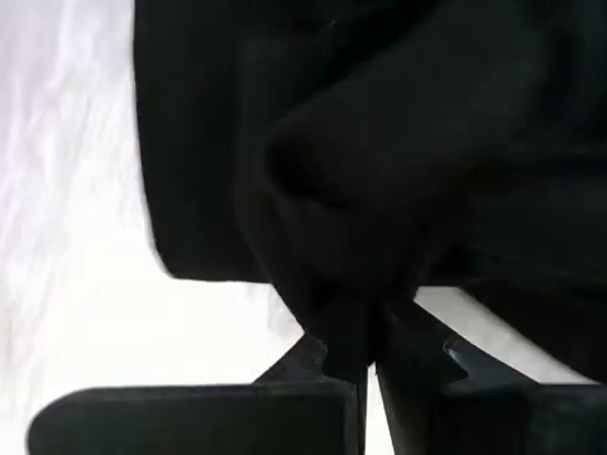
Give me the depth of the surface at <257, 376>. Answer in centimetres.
16.4 cm.
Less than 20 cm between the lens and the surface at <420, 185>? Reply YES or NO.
YES.
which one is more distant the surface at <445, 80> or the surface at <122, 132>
The surface at <122, 132>.
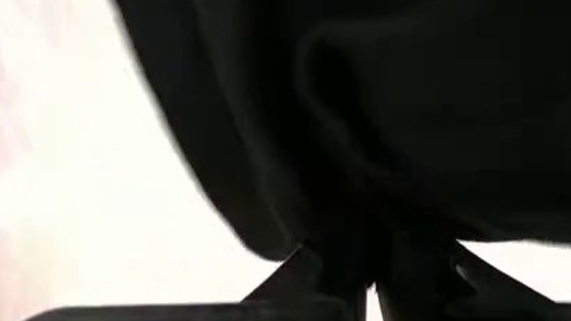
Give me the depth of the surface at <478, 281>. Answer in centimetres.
6.1 cm.
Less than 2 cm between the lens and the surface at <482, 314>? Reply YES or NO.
NO.
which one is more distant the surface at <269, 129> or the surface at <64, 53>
The surface at <64, 53>.
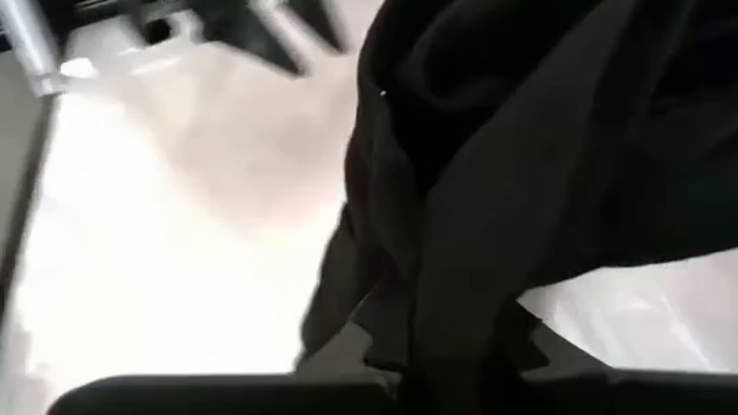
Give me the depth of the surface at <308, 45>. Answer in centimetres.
41.2 cm.
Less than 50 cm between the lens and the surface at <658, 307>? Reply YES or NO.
YES.
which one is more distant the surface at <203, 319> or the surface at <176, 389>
The surface at <203, 319>.
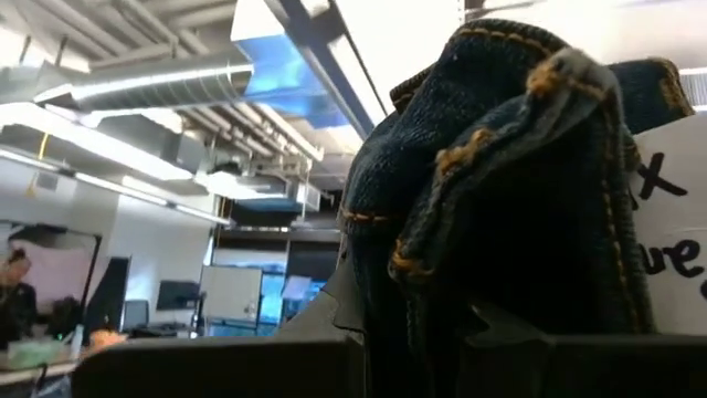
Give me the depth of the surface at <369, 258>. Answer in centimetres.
7.6 cm.
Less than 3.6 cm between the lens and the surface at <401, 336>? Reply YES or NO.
NO.
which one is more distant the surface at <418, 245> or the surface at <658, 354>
The surface at <418, 245>.
